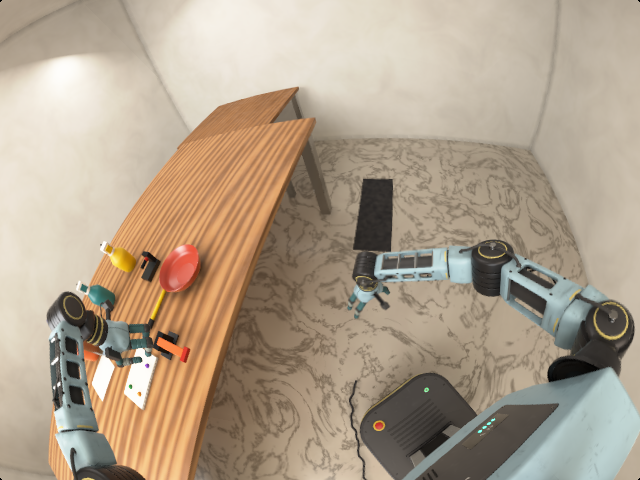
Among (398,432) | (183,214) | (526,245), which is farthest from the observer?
(526,245)

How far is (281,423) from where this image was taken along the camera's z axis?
101.3 cm

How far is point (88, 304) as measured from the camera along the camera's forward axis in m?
0.82

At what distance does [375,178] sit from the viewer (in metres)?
1.90

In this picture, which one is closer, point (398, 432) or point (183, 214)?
point (398, 432)

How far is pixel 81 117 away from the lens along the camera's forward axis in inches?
45.99

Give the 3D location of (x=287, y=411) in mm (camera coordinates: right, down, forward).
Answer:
(-174, 917, 1051)

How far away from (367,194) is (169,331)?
1593mm

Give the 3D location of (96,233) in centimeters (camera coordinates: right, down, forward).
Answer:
(-206.2, -6.0, 153.6)

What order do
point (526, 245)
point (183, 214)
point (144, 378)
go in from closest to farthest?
point (144, 378), point (183, 214), point (526, 245)

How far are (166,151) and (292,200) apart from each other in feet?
5.70

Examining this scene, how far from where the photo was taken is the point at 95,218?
151.6 cm

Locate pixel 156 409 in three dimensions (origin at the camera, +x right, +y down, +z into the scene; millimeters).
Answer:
(-507, 526, 490)

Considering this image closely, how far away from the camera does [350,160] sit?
6.930ft

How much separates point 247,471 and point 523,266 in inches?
61.03

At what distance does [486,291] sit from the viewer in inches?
15.20

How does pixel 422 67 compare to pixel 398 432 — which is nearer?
pixel 398 432

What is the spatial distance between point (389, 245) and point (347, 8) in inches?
73.32

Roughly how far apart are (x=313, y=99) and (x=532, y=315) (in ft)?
7.62

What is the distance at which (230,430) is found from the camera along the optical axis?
101.3 centimetres

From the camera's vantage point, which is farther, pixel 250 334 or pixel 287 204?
pixel 287 204

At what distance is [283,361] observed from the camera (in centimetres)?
122.7

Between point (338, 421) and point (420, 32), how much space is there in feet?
8.71
